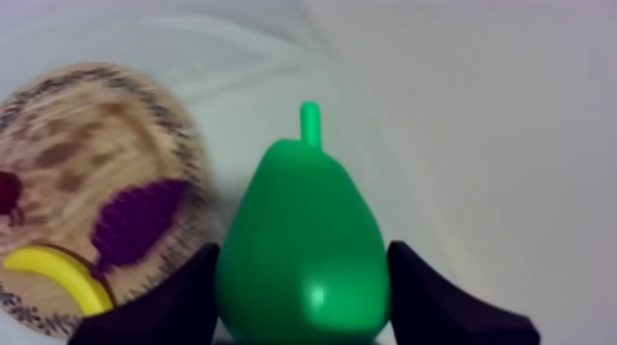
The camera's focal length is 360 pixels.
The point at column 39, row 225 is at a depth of 28.8 centimetres.
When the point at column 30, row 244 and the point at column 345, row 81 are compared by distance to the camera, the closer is the point at column 30, row 244.
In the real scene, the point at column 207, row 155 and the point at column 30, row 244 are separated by 22.4 centimetres, point to point.
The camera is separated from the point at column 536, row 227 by 35.0 centimetres.
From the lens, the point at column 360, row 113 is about 44.5 centimetres away.
